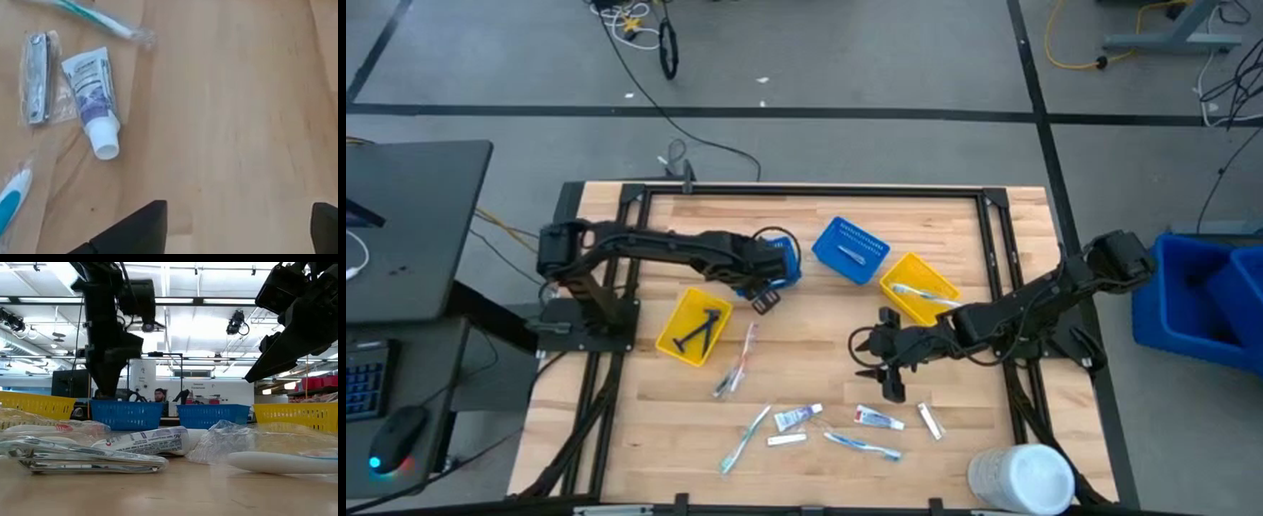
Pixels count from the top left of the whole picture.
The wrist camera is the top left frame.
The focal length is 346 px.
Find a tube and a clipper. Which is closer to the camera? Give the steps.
Tube: at (92, 100), depth ≈ 22.1 cm
Clipper: at (36, 63), depth ≈ 25.6 cm
Comparison: 22.1 < 25.6
Closer: tube
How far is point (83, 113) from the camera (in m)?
0.219
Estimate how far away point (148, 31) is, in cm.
27.8
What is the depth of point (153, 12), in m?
0.289
